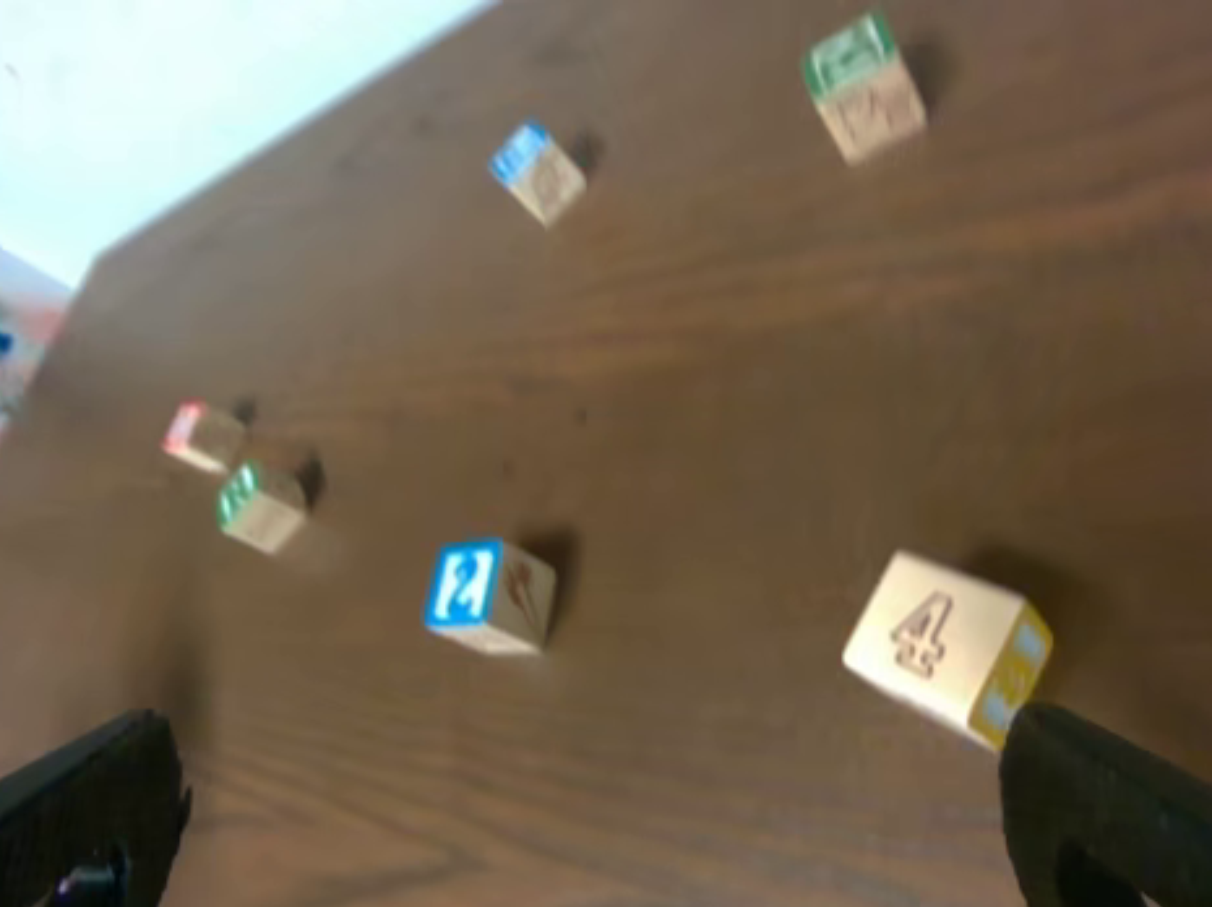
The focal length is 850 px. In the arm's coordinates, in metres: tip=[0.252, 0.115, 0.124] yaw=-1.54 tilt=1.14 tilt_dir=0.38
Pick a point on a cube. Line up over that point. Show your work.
Cube: at (947, 647)
Going straight down, the gripper lands at: (960, 902)
Offset right in the image ≈ 0.017 m
Offset up in the image ≈ 0.045 m
Image right, in the arm's axes = (cos(yaw), sin(yaw)) = (cos(-1.54), sin(-1.54)) = (0.031, -1.000)
Image up, in the arm's axes = (-sin(yaw), cos(yaw)) = (1.000, 0.031)
Move = offset right · image right + offset up · image up = 0.017 · (0.031, -1.000) + 0.045 · (1.000, 0.031) = (0.046, -0.016) m
Target = tip + move = (0.252, 0.115) + (0.046, -0.016) = (0.298, 0.099) m
Length of the move = √(0.046² + (-0.016)²) = 0.049 m
Already lined up (within 0.02 m)? 0.049 ≥ 0.02, so no
